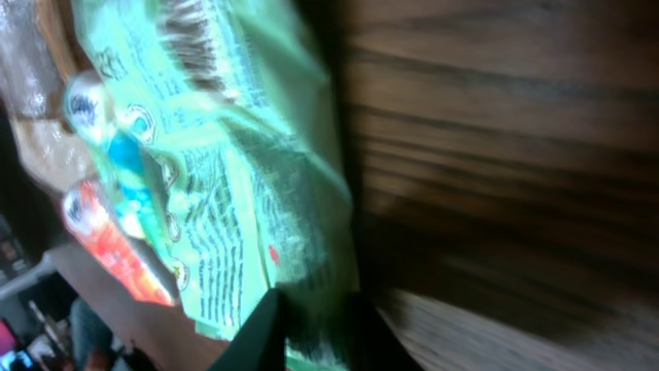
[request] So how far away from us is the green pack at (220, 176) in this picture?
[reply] approximately 0.092 m
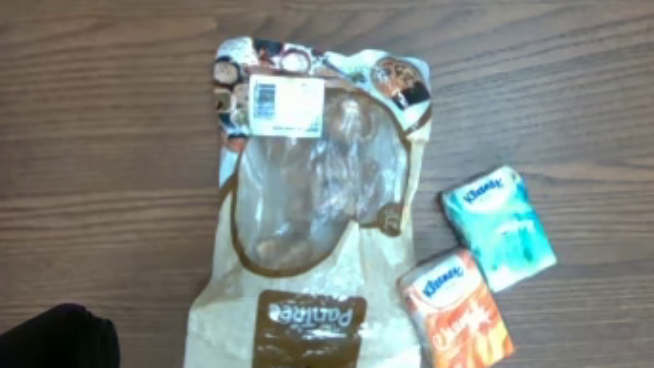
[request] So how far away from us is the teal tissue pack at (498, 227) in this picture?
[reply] approximately 0.406 m
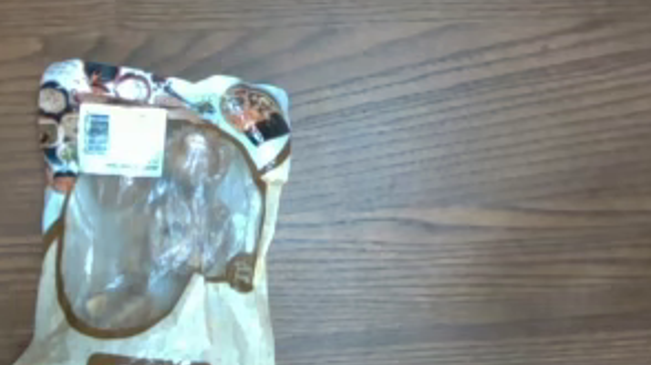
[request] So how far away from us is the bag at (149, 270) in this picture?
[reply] approximately 0.415 m
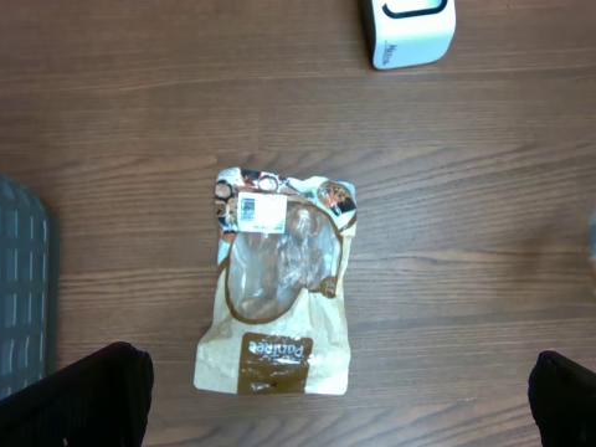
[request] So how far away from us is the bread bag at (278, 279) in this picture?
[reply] approximately 0.426 m
